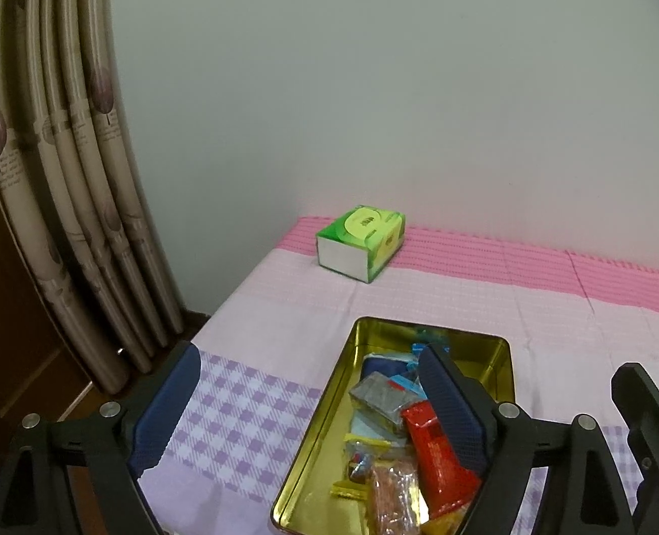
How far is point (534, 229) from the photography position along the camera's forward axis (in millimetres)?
512

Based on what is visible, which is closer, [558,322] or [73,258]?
[558,322]

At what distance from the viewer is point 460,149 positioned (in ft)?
1.598

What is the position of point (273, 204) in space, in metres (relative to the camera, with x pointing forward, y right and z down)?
(0.683, -0.126, -0.142)

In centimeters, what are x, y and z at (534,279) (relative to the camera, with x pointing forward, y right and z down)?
(44.6, 35.0, 2.2)

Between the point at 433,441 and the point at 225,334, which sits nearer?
the point at 433,441

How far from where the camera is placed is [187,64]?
21.03 inches

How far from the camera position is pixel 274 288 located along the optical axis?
0.463m

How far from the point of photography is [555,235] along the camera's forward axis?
498 mm

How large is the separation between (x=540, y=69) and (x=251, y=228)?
2.354ft

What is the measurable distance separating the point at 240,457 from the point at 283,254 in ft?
1.168

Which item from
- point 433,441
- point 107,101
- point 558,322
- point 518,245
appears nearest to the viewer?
point 433,441

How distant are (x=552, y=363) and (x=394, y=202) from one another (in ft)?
1.340

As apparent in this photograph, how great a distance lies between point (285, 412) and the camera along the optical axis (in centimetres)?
29.1

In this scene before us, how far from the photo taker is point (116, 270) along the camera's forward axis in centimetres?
76.7

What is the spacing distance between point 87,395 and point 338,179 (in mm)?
1097

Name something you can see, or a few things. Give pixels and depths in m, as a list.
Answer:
- red packet (441, 465): 0.194 m

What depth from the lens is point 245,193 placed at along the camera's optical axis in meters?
0.690
